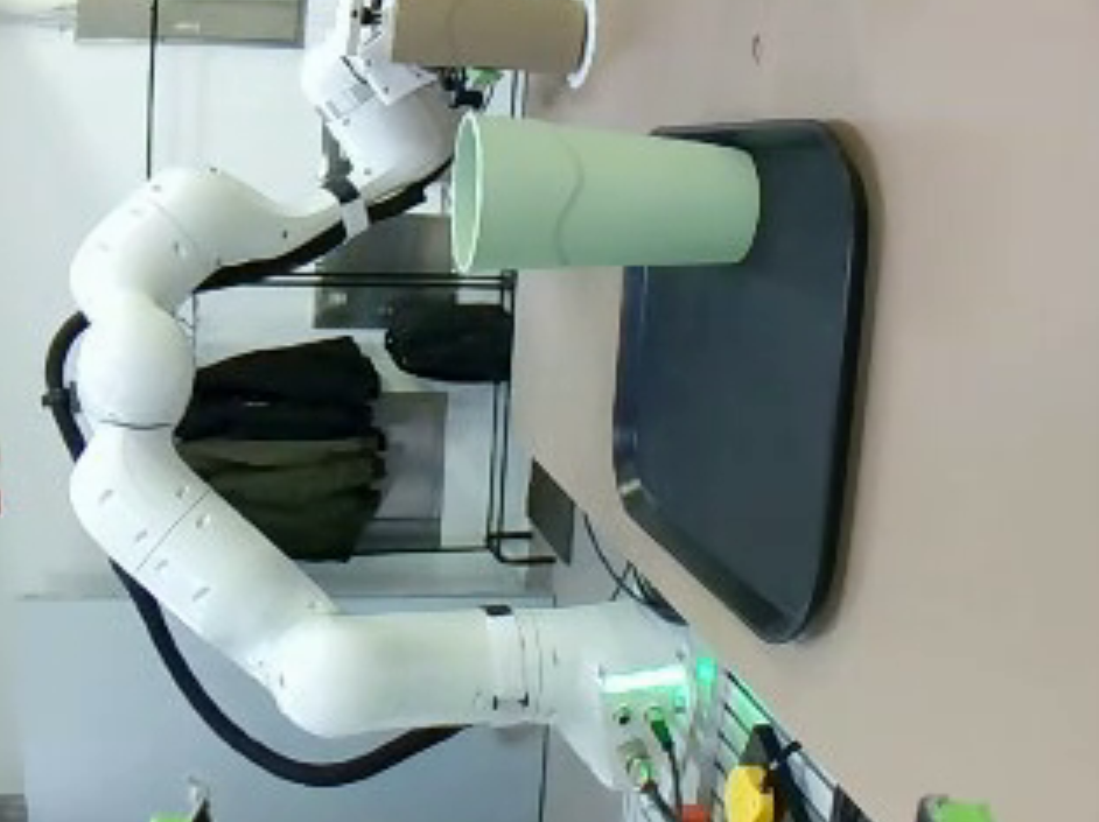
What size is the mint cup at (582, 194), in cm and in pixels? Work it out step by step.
Real span ≈ 16.8 cm
Endpoints: (453, 194), (757, 194)
Span in pixels = 757 − 453 = 304 px
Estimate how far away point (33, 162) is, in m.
4.046
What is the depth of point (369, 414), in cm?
438.8
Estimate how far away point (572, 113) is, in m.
1.064
